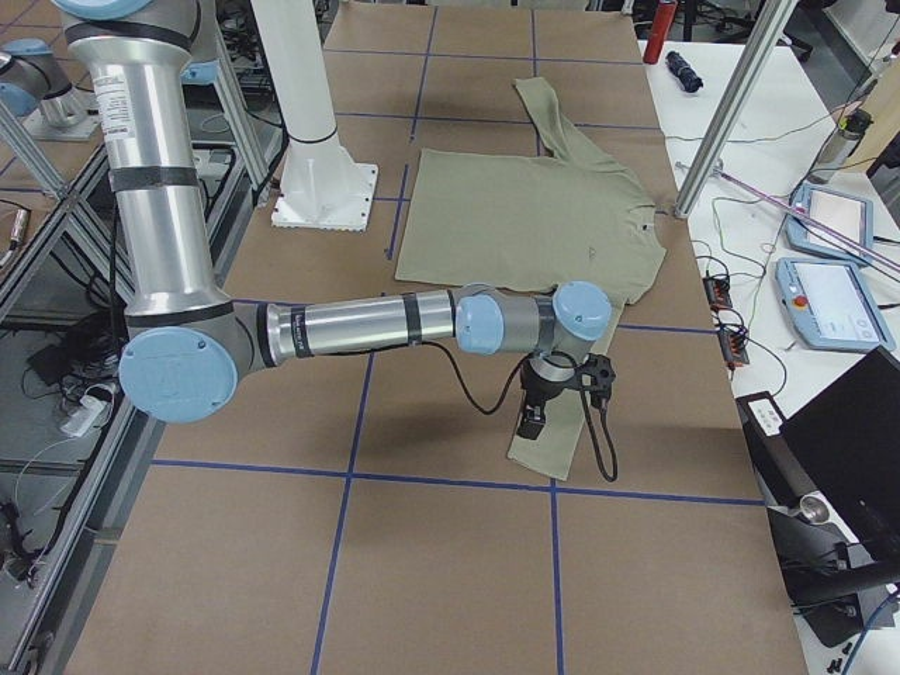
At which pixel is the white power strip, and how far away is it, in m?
(78, 423), 1.841 m
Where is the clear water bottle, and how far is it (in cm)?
(848, 132), 155.1 cm
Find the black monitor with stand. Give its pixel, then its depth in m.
(828, 477), 0.926 m
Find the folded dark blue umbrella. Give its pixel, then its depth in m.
(689, 79), 1.970 m
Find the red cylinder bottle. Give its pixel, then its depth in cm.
(661, 23), 197.9 cm
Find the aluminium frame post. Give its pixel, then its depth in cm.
(682, 200), 138.1 cm
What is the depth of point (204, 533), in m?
0.958
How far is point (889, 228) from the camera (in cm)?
157.3
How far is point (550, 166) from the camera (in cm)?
155.9
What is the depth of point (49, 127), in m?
1.689
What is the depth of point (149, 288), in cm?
57.6
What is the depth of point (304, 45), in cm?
109.2
